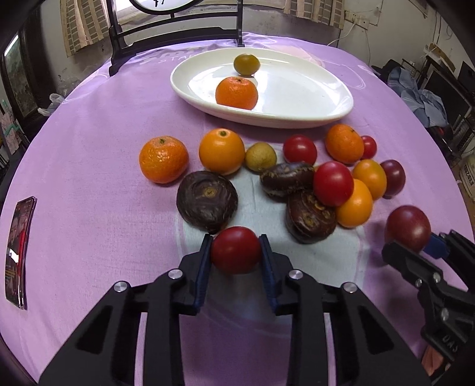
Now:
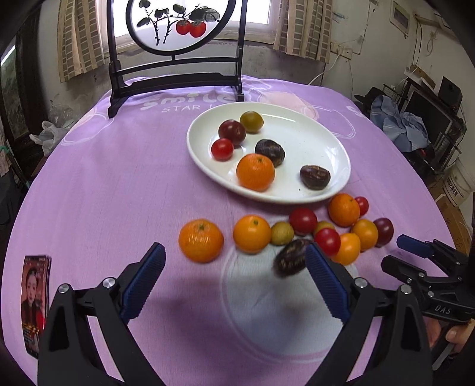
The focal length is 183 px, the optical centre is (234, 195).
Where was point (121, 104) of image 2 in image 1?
[123, 63]
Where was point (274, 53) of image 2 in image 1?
[286, 18]
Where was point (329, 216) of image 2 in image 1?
[326, 151]
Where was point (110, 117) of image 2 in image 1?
[111, 75]
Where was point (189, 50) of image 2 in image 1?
[188, 7]
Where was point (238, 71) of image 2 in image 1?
[239, 24]
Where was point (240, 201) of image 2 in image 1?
[218, 124]
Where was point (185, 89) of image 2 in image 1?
[186, 44]
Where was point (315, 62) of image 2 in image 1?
[329, 28]
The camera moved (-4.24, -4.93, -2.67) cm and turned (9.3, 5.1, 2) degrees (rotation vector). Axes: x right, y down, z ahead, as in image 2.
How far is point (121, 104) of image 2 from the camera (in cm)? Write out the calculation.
Match in image 1: (123, 63)
Lens distortion: too large to triangulate
Depth by eye ≈ 39.8 cm
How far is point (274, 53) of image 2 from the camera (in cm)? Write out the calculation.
Match in image 1: (286, 18)
Lens distortion: too large to triangulate
Depth by eye ≈ 83.0 cm
